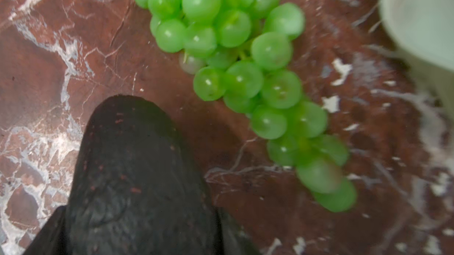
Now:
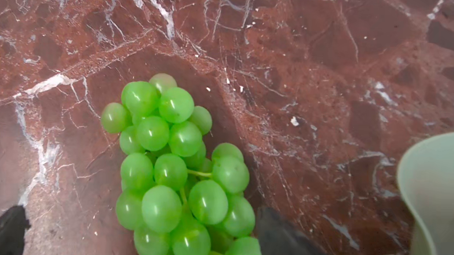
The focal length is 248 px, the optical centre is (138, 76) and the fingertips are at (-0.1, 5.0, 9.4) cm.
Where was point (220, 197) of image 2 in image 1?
out of view
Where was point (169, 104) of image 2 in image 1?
out of view
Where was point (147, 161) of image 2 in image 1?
out of view
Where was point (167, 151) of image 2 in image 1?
out of view
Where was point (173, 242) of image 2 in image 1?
[219, 33]
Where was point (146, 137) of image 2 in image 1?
out of view
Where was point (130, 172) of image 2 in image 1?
[159, 1]
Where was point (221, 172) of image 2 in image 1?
out of view
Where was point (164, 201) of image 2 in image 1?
out of view
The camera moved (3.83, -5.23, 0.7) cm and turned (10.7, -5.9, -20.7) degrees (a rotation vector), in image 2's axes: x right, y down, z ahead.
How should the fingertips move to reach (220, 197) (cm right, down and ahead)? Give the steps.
Same point in image 1: out of view, so can't triangulate
Depth by eye ≈ 11.8 cm
Right of the camera ≈ 3.9 cm
Down from the camera ≈ 5.4 cm
From the fingertips = (right, down, depth) - fingertips = (3.9, 5.4, 11.8) - (-0.1, 5.0, 9.4) = (4.0, 0.4, 2.4) cm
Would the fingertips close on that exact spot? no
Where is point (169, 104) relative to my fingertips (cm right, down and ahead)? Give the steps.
Same point in image 1: out of view, so can't triangulate
Depth by eye ≈ 13.3 cm
Right of the camera = (x - centre x) · depth / focal length = (169 - 138) · 13.3 / 248 = 1.7 cm
Down from the camera = (y - centre y) · depth / focal length = (104 - 76) · 13.3 / 248 = 1.5 cm
From the fingertips = (right, down, depth) - fingertips = (1.7, 1.5, 13.3) - (-0.1, 5.0, 9.4) = (1.8, -3.5, 3.9) cm
Would the fingertips close on that exact spot? no
